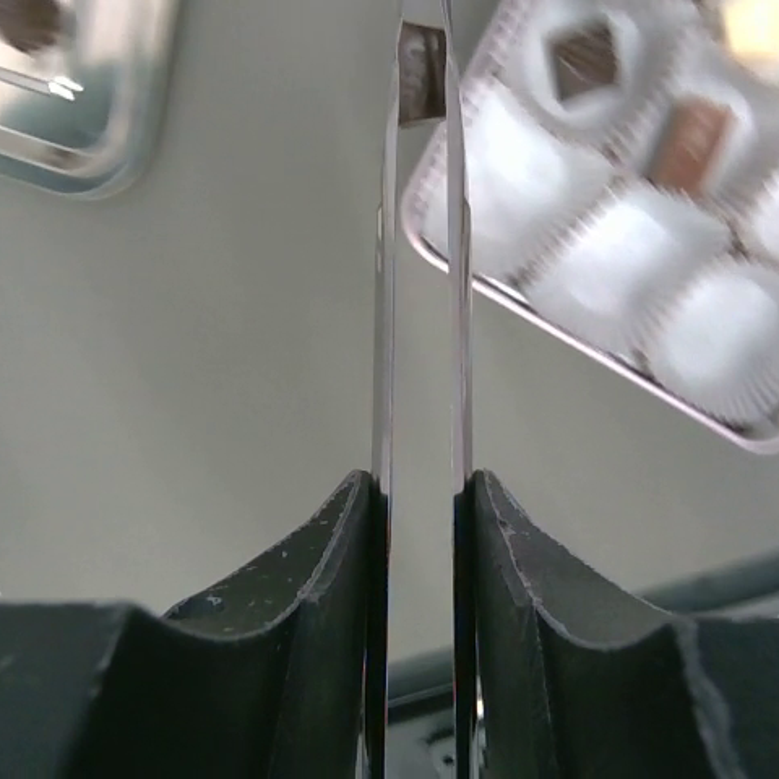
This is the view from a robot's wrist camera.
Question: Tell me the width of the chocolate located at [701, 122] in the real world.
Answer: I'd estimate 22mm.

